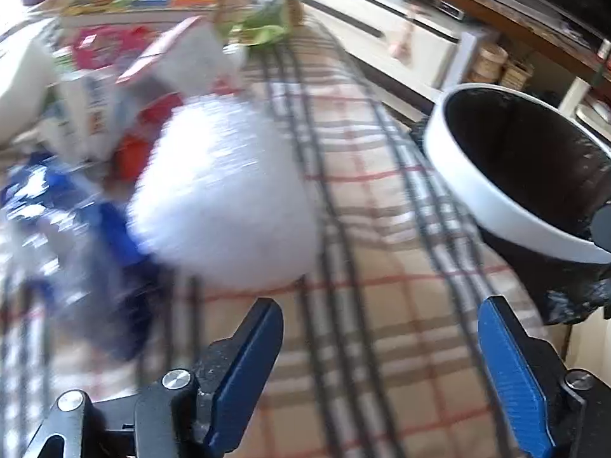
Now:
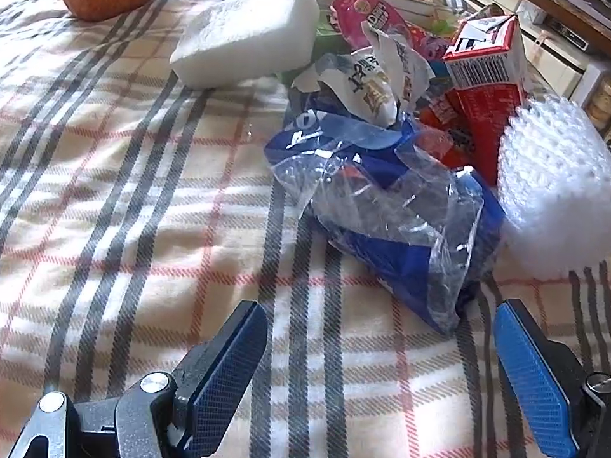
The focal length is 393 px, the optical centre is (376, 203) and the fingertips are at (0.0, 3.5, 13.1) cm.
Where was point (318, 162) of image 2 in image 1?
[8, 215]
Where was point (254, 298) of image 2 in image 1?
out of view
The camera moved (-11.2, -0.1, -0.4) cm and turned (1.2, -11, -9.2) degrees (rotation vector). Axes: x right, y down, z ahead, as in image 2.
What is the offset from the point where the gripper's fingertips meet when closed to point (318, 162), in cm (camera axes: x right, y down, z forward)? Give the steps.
In image 1: (8, 215)
Lens distortion: too large to triangulate
Depth by eye ≈ 14.5 cm
Right of the camera = (x − centre x) × depth ÷ focal length = (318 − 376) × 14.5 ÷ 393 = -2.1 cm
Down from the camera = (y − centre y) × depth ÷ focal length = (162 − 203) × 14.5 ÷ 393 = -1.5 cm
From the fingertips = (right, down, depth) − fingertips = (-2.1, -1.5, 14.5) − (0.0, 3.5, 13.1) = (-2.1, -5.0, 1.4) cm
Between the fingers? no
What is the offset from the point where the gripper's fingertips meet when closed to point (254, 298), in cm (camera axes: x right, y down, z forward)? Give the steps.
In image 1: out of view, so can't triangulate
Depth by eye ≈ 14.2 cm
Right of the camera ≈ -4.7 cm
Down from the camera ≈ 3.6 cm
From the fingertips = (right, down, depth) − fingertips = (-4.7, 3.6, 14.2) − (0.0, 3.5, 13.1) = (-4.7, 0.1, 1.1) cm
Between the fingers? maybe
